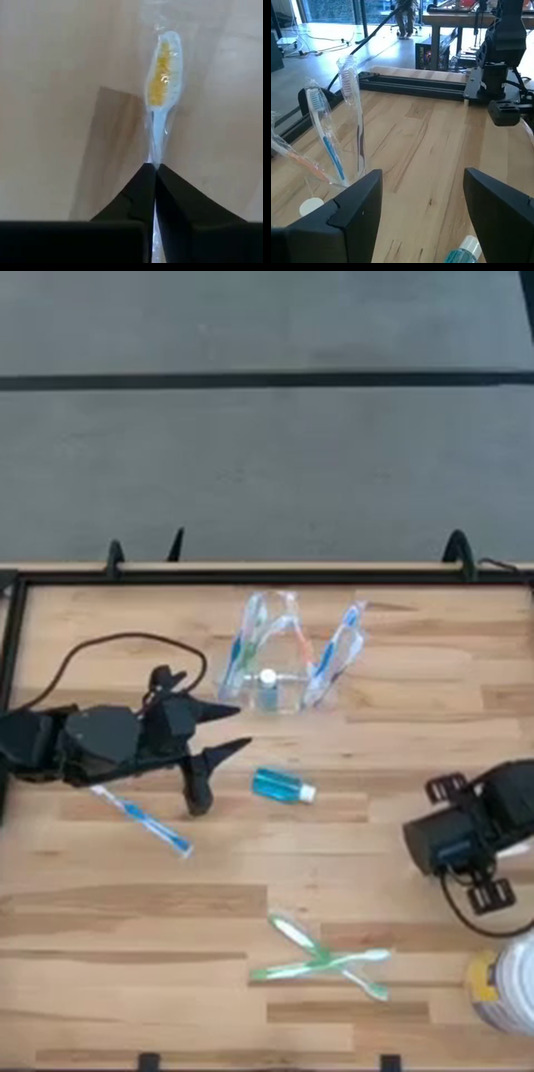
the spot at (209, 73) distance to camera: 11 cm.
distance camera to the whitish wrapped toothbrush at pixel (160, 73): 11 cm.
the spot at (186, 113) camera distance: 11 cm.
